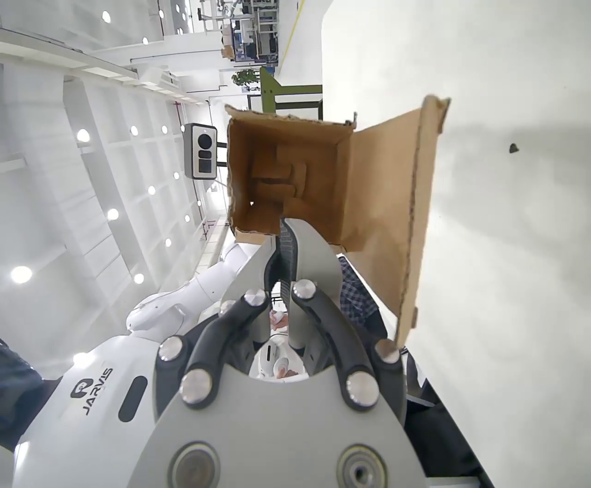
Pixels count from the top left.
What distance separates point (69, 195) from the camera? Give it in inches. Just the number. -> 134.3
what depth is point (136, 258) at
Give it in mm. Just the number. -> 4420
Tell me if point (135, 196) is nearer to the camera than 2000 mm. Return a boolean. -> False
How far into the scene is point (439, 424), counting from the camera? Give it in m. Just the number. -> 0.536
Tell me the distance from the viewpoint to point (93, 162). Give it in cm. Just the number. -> 388.7
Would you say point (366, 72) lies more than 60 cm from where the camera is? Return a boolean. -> False
